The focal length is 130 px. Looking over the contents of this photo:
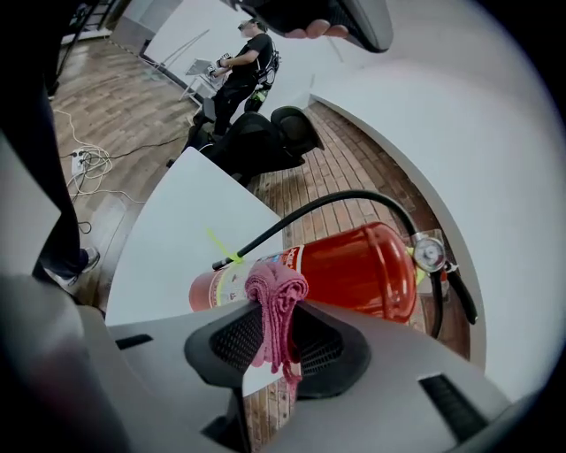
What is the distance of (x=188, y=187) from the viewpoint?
0.366m

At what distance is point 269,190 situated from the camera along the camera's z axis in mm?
1060

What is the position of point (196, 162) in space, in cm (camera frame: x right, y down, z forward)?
(-30.0, -25.9, 41.0)

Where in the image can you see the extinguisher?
(354, 271)

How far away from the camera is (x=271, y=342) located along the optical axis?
0.089 m

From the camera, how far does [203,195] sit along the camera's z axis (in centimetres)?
40.8

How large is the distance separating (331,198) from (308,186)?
0.677 metres

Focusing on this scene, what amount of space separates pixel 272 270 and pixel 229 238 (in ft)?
1.254

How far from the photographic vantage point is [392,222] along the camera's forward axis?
0.450 meters

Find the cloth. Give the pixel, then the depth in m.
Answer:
(276, 296), 0.093 m

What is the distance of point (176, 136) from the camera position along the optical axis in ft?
3.634

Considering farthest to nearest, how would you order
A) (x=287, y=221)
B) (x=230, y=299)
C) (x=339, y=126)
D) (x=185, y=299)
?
(x=339, y=126)
(x=185, y=299)
(x=287, y=221)
(x=230, y=299)

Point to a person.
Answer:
(244, 61)

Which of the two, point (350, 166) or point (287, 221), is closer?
point (287, 221)

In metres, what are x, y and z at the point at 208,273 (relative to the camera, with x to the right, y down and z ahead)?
(-0.168, 0.096, 0.290)

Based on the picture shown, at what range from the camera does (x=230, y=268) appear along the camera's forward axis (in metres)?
0.236

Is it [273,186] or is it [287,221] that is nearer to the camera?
[287,221]

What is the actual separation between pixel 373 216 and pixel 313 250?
52.7 centimetres

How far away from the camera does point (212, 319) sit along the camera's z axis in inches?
2.50

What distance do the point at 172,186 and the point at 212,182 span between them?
6.22 inches
